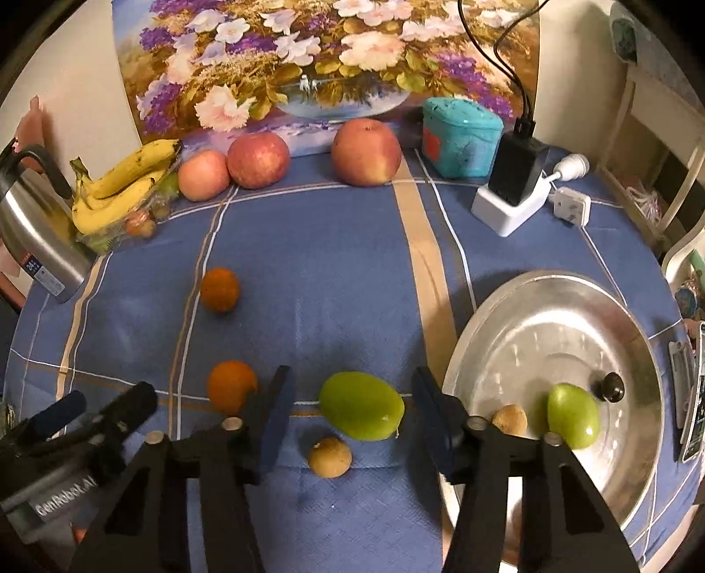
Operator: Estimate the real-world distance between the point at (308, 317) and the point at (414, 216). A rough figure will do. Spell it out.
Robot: Fourteen centimetres.
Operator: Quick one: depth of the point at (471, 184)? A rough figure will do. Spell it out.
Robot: Twenty-seven centimetres.
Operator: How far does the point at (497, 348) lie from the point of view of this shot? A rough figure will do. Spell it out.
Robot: Seventeen centimetres.
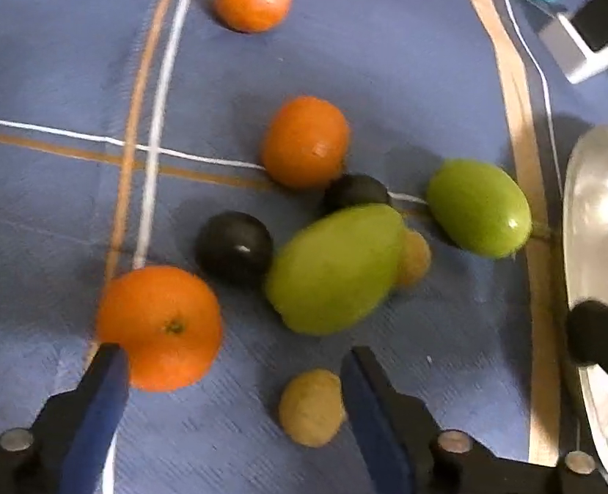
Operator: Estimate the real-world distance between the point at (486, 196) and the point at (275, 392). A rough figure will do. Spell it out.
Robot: Twelve centimetres.
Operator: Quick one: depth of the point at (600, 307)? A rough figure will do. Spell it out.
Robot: Fifteen centimetres.
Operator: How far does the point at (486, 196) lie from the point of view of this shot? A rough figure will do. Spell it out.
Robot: Eighteen centimetres.
